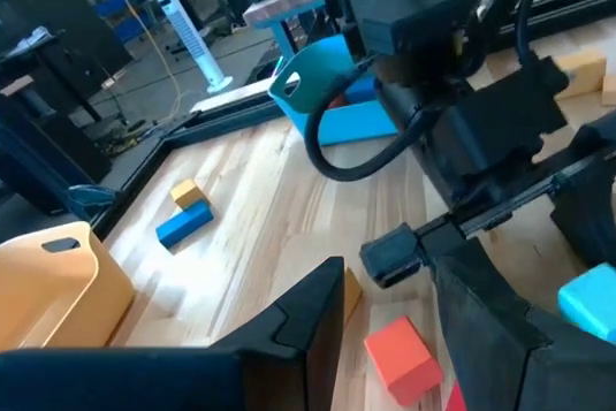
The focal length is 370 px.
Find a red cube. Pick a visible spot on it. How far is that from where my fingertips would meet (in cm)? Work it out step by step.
Where the fingertips would meet: pixel (395, 275), depth ≈ 11.0 cm
Red cube: pixel (401, 354), depth ≈ 19.7 cm
Forward = object depth - fingertip depth = 19.7 - 11.0 = 8.7 cm
Right of the fingertips ≈ 1.1 cm
Down from the fingertips ≈ 5.7 cm
Straight-line distance = √(forward² + right² + down²) = √(8.7² + 1.1² + 5.7²) = 10.5 cm
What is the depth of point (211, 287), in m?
0.33
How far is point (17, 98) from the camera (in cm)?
296.5
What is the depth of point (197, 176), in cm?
50.8
